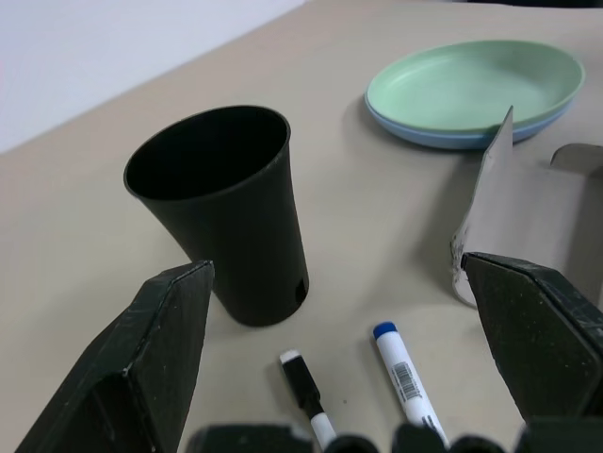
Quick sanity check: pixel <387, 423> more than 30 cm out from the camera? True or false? false
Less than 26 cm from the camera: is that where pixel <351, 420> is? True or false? true
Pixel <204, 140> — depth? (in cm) Looks like 20.8 cm.
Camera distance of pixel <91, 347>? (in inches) Around 2.4 in.
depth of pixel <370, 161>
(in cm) Maybe 32.6 cm.
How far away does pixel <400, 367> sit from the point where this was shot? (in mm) The camera is 192 mm from pixel <400, 367>.
